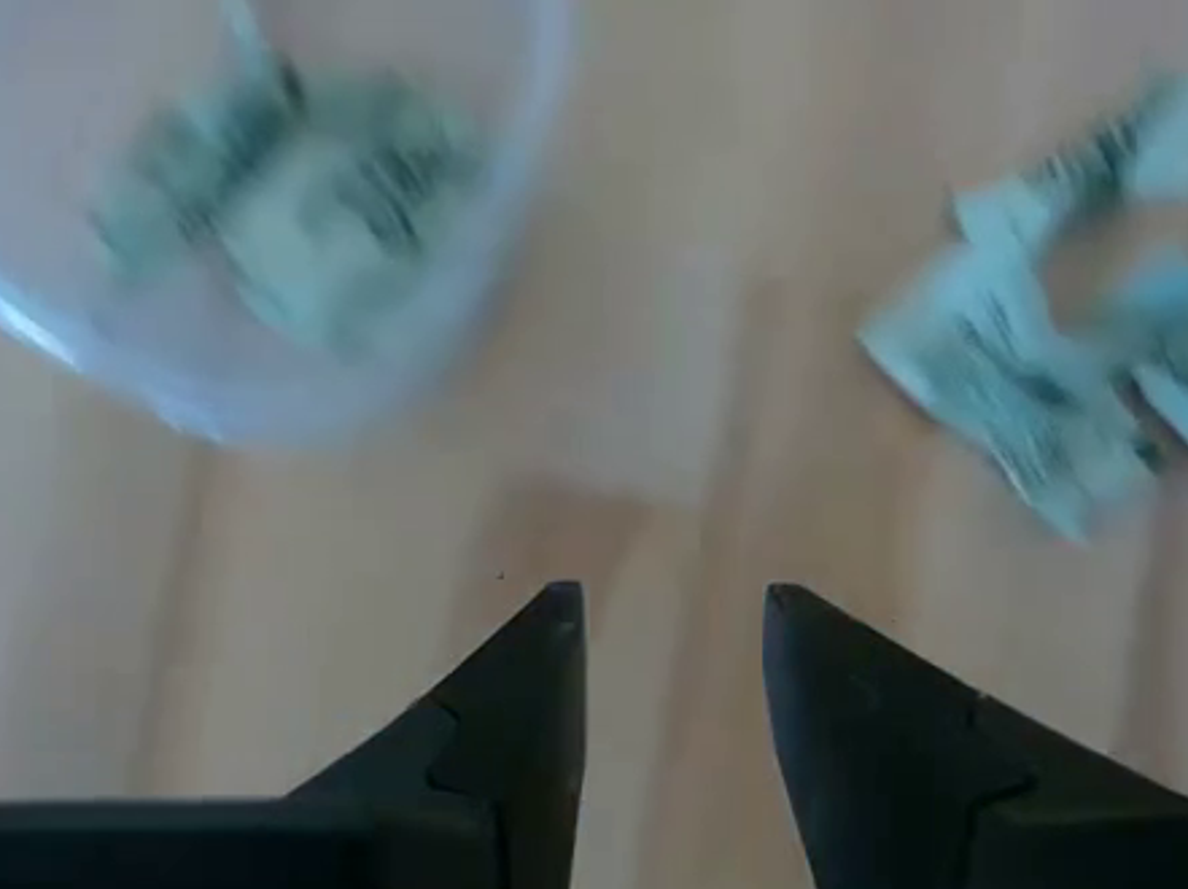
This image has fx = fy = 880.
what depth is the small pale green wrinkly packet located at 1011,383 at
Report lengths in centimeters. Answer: about 16.3 centimeters
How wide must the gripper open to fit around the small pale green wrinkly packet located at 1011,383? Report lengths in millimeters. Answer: about 26 millimeters
